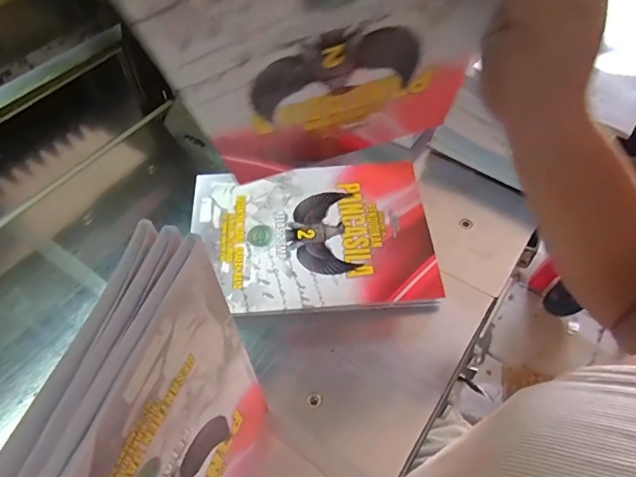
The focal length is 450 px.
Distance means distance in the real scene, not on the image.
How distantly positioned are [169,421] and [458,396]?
1.11 meters

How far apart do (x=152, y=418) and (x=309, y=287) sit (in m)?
0.31

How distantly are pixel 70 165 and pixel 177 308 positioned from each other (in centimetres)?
76.6

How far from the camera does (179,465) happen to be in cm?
28.8

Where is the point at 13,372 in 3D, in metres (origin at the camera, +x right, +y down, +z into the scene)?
(-0.331, 0.146, 0.492)

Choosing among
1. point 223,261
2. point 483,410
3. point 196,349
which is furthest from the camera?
point 483,410

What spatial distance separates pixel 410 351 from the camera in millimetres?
522

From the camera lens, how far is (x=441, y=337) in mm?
531

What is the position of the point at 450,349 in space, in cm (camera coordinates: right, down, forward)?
(15.5, 13.0, 52.8)

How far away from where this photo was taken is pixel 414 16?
28.0 cm

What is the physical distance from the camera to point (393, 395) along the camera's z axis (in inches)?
19.60

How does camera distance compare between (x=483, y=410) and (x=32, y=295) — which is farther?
(x=483, y=410)

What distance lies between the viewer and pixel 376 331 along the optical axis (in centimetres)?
52.8

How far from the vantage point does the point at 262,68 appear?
292 mm

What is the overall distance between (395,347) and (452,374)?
7.0 cm

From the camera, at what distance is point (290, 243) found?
0.57 metres

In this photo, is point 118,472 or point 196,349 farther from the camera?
point 196,349

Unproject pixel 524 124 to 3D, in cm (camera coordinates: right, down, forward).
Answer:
(14.0, -7.8, 30.7)

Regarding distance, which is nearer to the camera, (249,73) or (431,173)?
(249,73)

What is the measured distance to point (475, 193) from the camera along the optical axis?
2.204 feet

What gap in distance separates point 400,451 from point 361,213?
0.28m

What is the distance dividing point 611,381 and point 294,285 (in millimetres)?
352

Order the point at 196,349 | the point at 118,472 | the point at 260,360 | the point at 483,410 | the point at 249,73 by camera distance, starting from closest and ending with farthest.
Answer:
the point at 118,472 < the point at 196,349 < the point at 249,73 < the point at 260,360 < the point at 483,410
